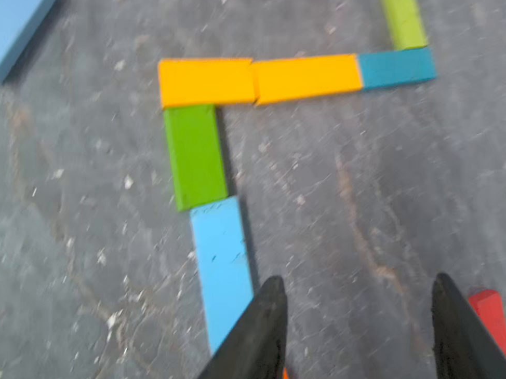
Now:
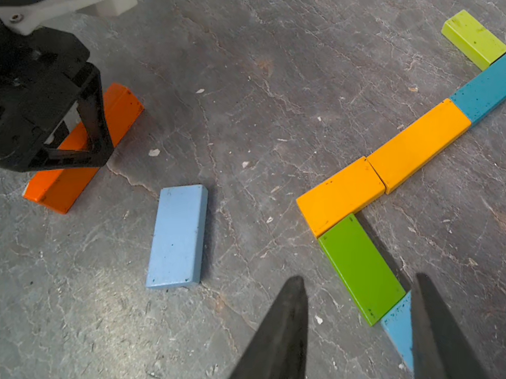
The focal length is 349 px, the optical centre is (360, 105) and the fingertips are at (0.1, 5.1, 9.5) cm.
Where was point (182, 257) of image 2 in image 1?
out of view
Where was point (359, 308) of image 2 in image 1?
[175, 190]
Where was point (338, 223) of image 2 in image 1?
[193, 106]
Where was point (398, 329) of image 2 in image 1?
[204, 224]
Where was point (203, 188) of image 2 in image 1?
out of view
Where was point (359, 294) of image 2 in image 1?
[181, 178]
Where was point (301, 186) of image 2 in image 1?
[172, 51]
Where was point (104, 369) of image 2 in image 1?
out of view
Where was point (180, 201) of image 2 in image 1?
out of view
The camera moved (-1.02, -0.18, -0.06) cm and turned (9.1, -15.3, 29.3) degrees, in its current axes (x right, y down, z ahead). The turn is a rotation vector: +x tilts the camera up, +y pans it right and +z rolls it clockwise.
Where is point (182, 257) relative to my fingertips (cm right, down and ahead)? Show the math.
Same point in image 1: out of view, so can't triangulate
Estimated depth ≈ 22.8 cm
Right of the camera ≈ -11.7 cm
Down from the camera ≈ 9.3 cm
Offset = (right, down, depth) - fingertips = (-11.7, 9.3, 22.8) - (0.1, 5.1, 9.5) = (-11.8, 4.2, 13.3) cm
Is that point where the fingertips would close? no
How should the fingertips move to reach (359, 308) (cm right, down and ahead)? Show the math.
Same point in image 1: (175, 190)
Lens distortion: small, but non-square pixels can throw off triangulation
Estimated depth ≈ 22.5 cm
Right of the camera ≈ -0.1 cm
Down from the camera ≈ 12.2 cm
Offset = (right, down, depth) - fingertips = (-0.1, 12.2, 22.5) - (0.1, 5.1, 9.5) = (-0.2, 7.1, 13.0) cm
Is that point where the fingertips would close? no
